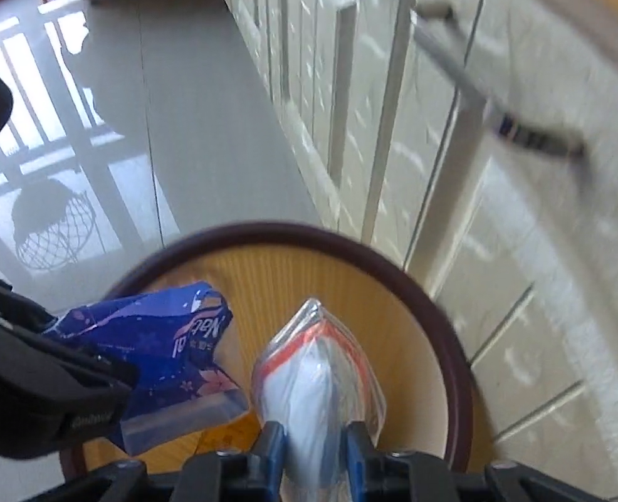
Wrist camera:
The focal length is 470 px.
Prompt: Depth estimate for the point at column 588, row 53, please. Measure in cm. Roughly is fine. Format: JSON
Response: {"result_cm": 12}

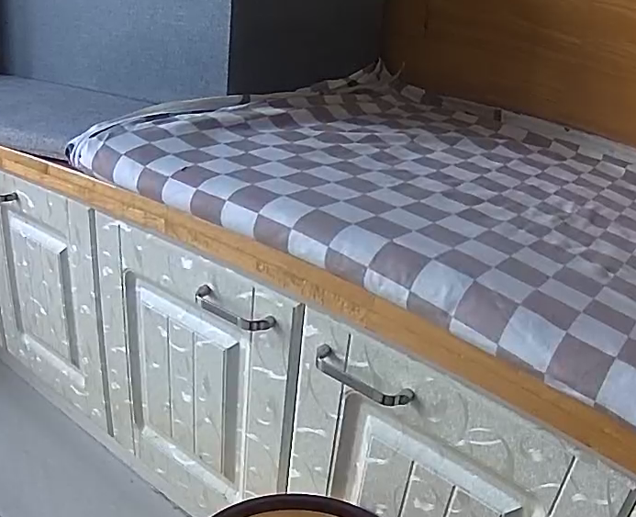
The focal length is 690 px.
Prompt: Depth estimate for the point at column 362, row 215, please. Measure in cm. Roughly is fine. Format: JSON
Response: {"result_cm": 61}

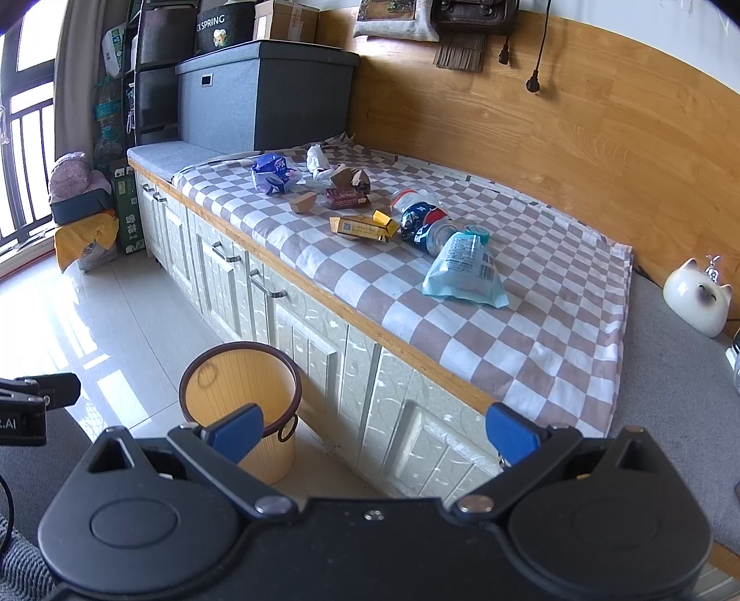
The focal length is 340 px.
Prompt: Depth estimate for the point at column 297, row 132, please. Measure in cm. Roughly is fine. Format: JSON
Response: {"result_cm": 90}

